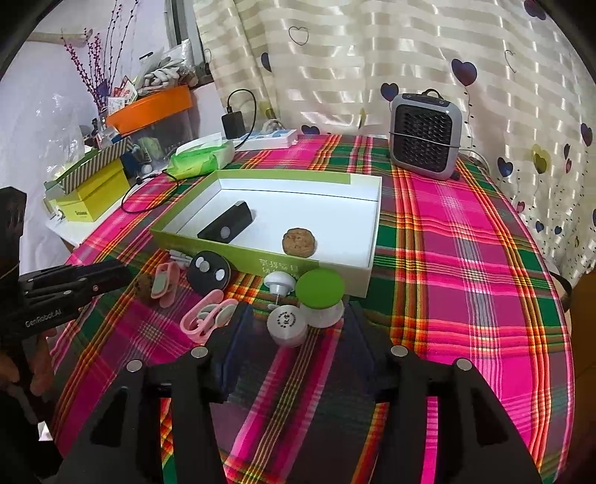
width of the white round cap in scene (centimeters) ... 3
